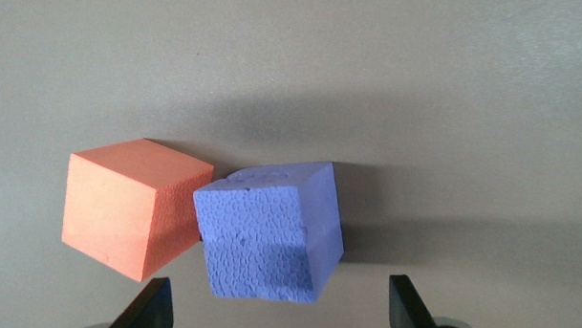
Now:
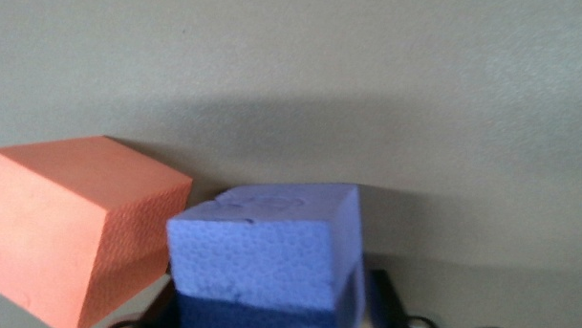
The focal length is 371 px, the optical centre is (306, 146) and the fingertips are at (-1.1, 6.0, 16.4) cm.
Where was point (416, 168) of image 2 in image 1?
[378, 147]
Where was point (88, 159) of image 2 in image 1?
[136, 156]
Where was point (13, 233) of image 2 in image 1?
[94, 211]
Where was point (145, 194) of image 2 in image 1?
[180, 178]
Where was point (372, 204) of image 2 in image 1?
[347, 176]
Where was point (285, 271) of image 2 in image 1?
[272, 221]
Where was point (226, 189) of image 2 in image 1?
[236, 171]
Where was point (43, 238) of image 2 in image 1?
[113, 213]
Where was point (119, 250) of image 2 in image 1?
[166, 218]
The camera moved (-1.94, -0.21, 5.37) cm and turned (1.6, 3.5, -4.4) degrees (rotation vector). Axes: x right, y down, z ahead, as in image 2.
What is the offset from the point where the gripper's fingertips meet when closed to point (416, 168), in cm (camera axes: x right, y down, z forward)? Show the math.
In image 1: (378, 147)
Lens distortion: small
Without the rotation = (378, 147) rotated by (-1.6, -3.5, 4.4) degrees = (354, 162)
Disparity in x = 354 - 416 = -62 px
Pixels from centre = 354 - 306 = 48 px
Depth = (focal length · move right - pixels from centre · move ahead) / disparity = (371 · (-1.94) - 48 · 5.37) / (-62) = (-719.74 - 257.76) / (-62) = -977.5 / (-62) = 15.8 cm
Right of the camera = (x - centre x) · depth / focal length = (416 - 306) · 15.8 / 371 = 4.7 cm
Down from the camera = (y - centre y) · depth / focal length = (168 - 146) · 15.8 / 371 = 0.9 cm
Offset = (right, down, depth) - fingertips = (4.7, 0.9, 15.8) - (-1.1, 6.0, 16.4) = (5.8, -5.1, -0.6) cm
Between the fingers? no
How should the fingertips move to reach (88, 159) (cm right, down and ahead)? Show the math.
In image 1: (136, 156)
Lens distortion: small, but the shift is too small to rely on once the turn is undone
Depth ≈ 17.0 cm
Right of the camera = (x - centre x) · depth / focal length = (88 - 306) · 17.0 / 371 = -10.0 cm
Down from the camera = (y - centre y) · depth / focal length = (159 - 146) · 17.0 / 371 = 0.6 cm
Offset = (right, down, depth) - fingertips = (-10.0, 0.6, 17.0) - (-1.1, 6.0, 16.4) = (-8.9, -5.4, 0.6) cm
Between the fingers? no
